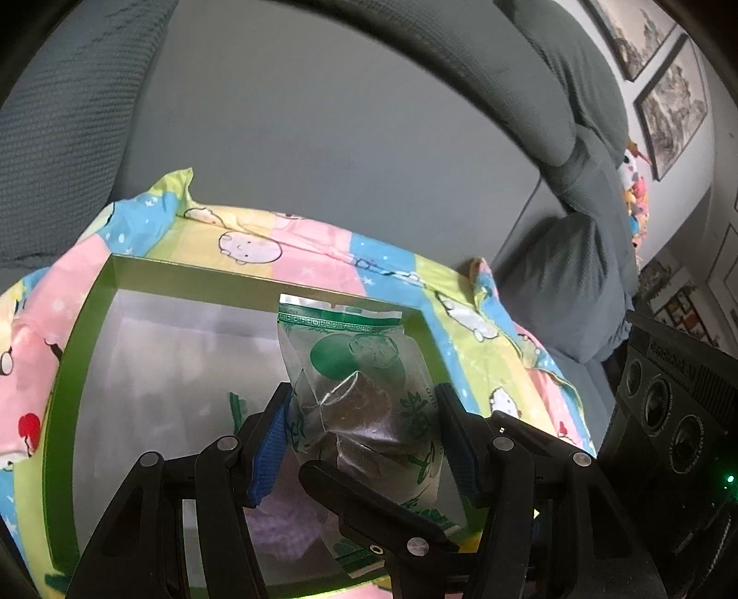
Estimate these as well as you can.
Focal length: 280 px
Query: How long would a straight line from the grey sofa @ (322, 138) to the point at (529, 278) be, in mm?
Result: I'd say 485 mm.
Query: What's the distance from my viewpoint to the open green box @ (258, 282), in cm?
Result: Somewhere near 19 cm.
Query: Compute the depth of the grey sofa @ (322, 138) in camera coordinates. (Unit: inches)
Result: Close to 13 in.
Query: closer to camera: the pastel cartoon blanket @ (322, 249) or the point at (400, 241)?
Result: It's the pastel cartoon blanket @ (322, 249).
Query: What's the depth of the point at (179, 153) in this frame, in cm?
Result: Roughly 27 cm from the viewpoint.
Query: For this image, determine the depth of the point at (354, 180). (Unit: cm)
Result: That's 39 cm.
